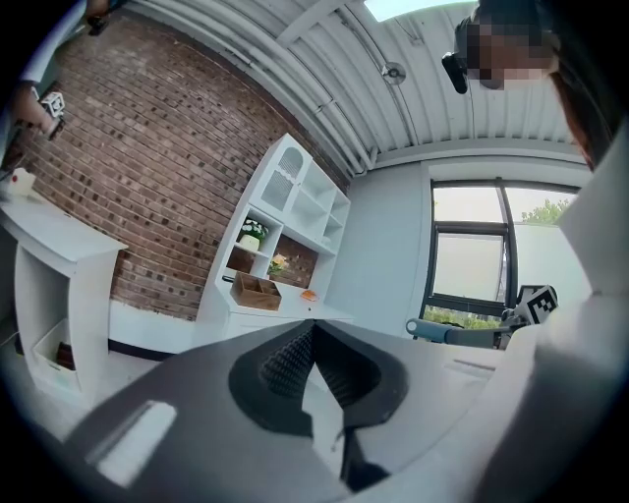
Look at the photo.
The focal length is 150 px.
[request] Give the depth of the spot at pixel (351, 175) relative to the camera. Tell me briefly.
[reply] 2.2m or so.
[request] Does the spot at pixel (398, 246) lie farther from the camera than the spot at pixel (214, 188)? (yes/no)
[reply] yes
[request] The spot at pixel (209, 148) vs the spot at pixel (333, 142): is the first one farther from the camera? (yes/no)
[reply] no
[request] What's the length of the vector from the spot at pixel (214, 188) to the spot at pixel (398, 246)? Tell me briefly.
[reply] 1.7m
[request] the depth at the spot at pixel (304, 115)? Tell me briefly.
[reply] Depth: 1.3m.
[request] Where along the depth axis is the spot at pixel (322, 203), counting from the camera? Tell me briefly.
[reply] The depth is 1.5m.
